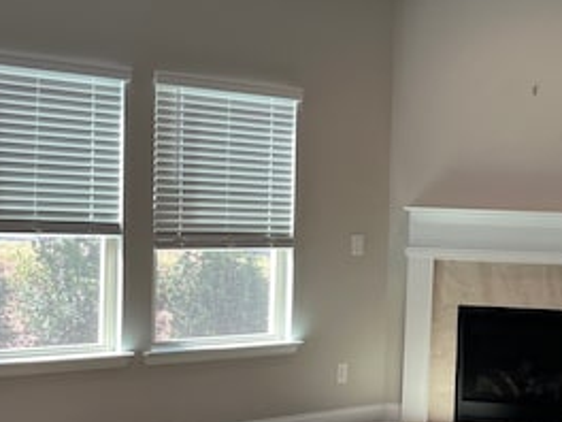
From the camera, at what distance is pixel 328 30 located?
19.7 ft

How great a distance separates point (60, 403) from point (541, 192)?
3115 mm

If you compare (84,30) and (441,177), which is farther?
(441,177)

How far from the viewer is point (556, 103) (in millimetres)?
5754

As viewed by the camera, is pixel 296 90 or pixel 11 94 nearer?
pixel 11 94

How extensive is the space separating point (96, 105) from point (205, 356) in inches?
59.8

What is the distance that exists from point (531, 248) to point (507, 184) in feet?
1.53

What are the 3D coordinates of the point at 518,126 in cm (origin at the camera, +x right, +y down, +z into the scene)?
(153, -55, 587)

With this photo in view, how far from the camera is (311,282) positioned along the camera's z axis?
592cm

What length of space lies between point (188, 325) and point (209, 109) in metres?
1.26

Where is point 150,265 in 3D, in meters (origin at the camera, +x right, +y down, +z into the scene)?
(-0.71, 0.31, 5.32)

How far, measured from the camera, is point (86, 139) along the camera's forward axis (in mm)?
5165

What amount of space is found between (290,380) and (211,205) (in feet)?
3.97

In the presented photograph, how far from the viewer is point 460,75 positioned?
19.9 ft

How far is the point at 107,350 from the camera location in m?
5.22

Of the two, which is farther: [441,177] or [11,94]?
[441,177]

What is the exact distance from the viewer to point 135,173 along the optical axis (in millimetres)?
5265

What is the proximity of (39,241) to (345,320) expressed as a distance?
202 cm

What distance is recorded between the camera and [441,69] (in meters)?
6.12

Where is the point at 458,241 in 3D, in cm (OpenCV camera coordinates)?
(113, 20, 585)

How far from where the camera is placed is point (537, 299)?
574cm
